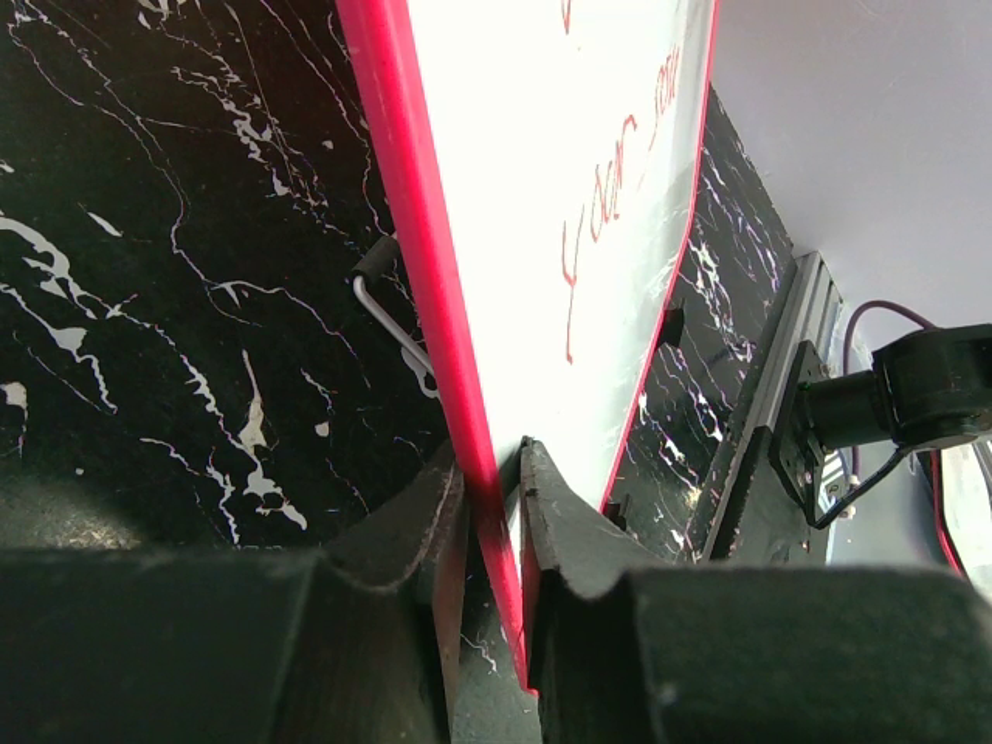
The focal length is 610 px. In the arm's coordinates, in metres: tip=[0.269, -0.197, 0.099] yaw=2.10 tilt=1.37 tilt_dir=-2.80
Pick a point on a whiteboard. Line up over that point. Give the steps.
Whiteboard: at (535, 124)
Spot straight below the gripper: (316, 512)
Gap right in the picture ≈ -0.033 m (measured in the arm's xy plane; from this camera angle, the point appears right of the landing spot)
Gap up in the picture ≈ 0.046 m
Picture right, in the arm's axes = (cos(yaw), sin(yaw)) = (cos(2.10), sin(2.10)) = (-0.505, 0.863)
Picture up, in the arm's axes = (-sin(yaw), cos(yaw)) = (-0.863, -0.505)
Move = gap right · picture right + gap up · picture up = -0.033 · (-0.505, 0.863) + 0.046 · (-0.863, -0.505) = (-0.023, -0.052) m
Target = tip + move = (0.269, -0.197) + (-0.023, -0.052) = (0.246, -0.249) m
Length of the move = √((-0.023)² + (-0.052)²) = 0.057 m
Lined up before moving (within 0.02 m)? 0.057 ≥ 0.02, so no
